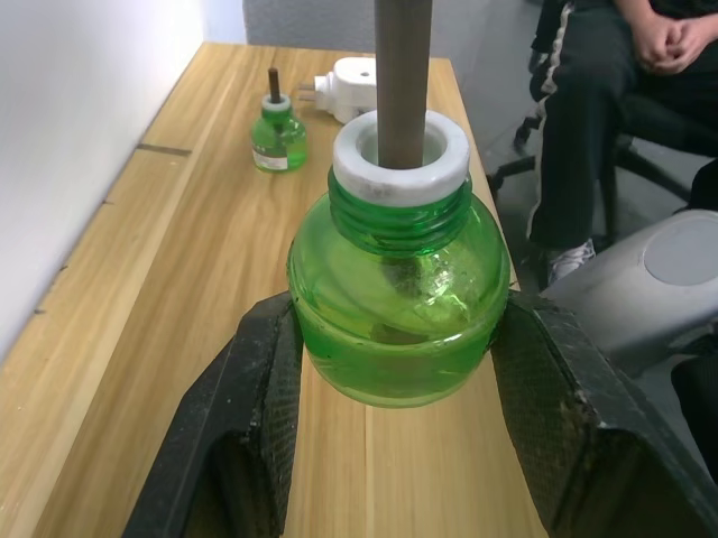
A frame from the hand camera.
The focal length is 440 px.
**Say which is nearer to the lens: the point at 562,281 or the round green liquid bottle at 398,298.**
The round green liquid bottle at 398,298.

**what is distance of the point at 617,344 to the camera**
Approx. 33.8 centimeters.

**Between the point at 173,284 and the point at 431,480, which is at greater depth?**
The point at 173,284.

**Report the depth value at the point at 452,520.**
Approx. 18.6 centimeters.

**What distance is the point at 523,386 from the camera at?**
Approx. 7.7 centimeters.

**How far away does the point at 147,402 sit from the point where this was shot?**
Approx. 21.4 centimeters.

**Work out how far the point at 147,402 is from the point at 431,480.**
Approx. 14.0 centimeters.

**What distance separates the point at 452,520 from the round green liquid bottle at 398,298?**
Approx. 15.3 centimeters.

